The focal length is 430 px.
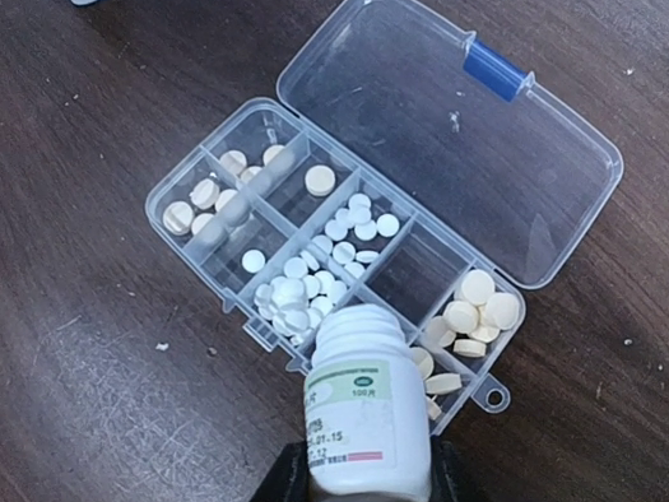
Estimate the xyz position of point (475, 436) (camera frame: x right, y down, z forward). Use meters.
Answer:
(0.049, 0.066, 0.137)

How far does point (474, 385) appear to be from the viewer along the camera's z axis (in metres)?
0.127

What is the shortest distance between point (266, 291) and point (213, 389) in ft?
0.132

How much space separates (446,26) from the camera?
0.191 m

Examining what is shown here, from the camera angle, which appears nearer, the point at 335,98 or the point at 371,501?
the point at 371,501

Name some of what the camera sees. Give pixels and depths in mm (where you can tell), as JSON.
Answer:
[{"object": "clear organizer box", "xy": [460, 144]}, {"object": "small white bottle", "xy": [363, 424], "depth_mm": 81}]

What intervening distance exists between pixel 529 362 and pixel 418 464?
3.42 inches

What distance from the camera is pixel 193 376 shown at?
144mm

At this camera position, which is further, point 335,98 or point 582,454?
point 335,98

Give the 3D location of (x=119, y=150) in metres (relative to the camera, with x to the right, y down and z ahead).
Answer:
(-0.095, -0.043, 0.170)

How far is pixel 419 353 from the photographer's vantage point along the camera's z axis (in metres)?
0.140

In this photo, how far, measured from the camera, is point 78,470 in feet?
0.433

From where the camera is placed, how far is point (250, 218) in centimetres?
14.9

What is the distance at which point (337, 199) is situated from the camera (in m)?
0.152

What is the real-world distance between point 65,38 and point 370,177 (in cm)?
19.6

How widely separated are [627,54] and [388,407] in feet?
0.790

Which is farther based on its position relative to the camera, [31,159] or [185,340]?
[31,159]

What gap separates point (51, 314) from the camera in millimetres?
149
